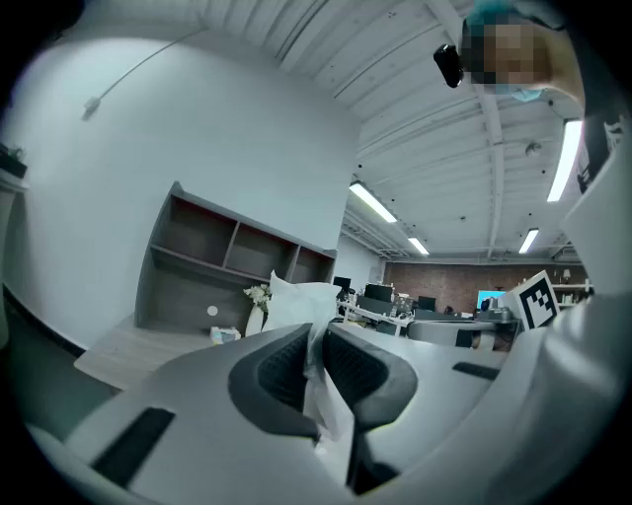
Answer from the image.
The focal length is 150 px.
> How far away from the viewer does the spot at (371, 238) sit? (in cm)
450.5 cm.
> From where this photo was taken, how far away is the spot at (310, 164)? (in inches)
36.4 in.
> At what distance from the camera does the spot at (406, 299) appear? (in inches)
98.6 in.
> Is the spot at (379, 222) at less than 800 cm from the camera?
Yep.
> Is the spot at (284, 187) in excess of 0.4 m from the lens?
Yep.
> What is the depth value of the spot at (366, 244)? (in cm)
461.8 cm.
